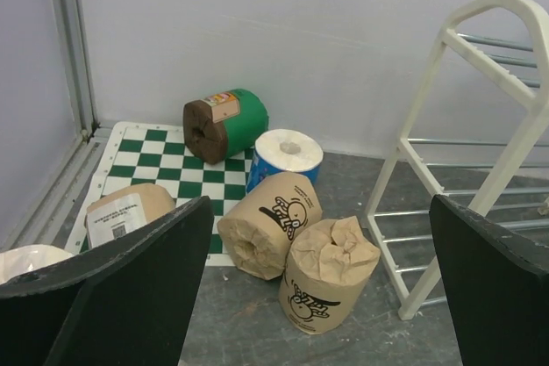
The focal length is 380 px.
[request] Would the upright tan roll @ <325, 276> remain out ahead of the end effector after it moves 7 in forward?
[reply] no
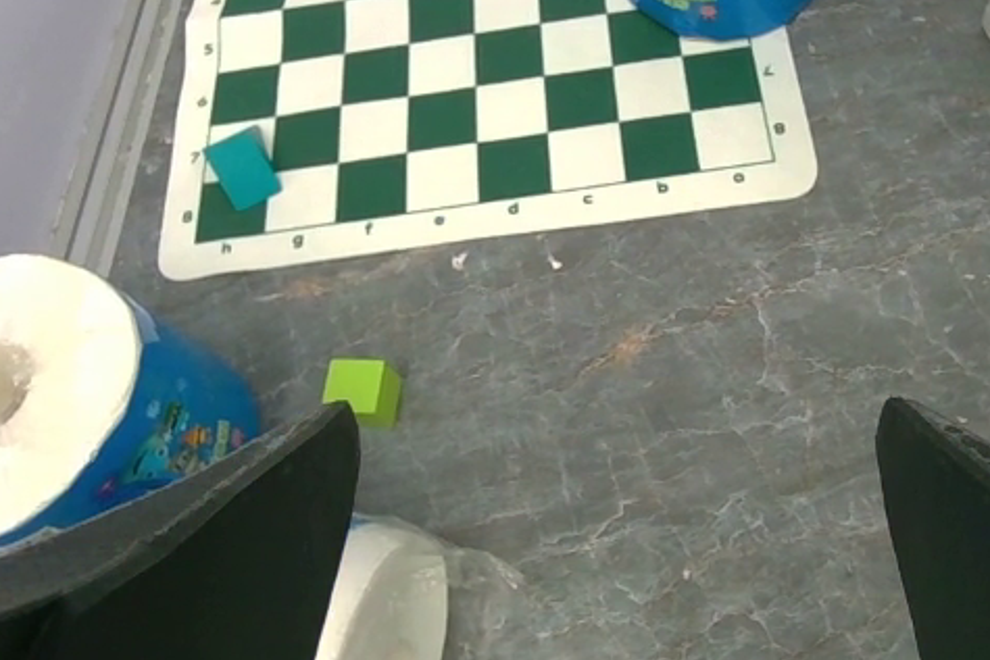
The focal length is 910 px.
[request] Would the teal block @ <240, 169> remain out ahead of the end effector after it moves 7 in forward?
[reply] yes
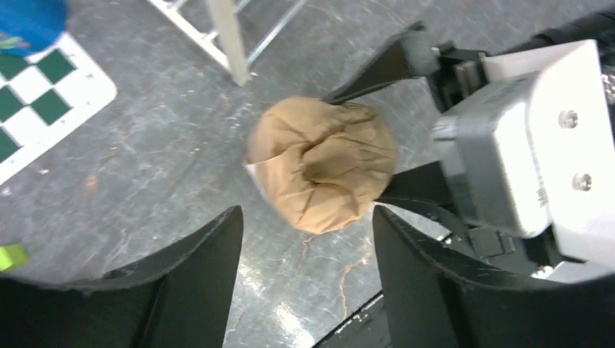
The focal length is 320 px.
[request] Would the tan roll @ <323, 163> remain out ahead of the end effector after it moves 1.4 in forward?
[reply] yes
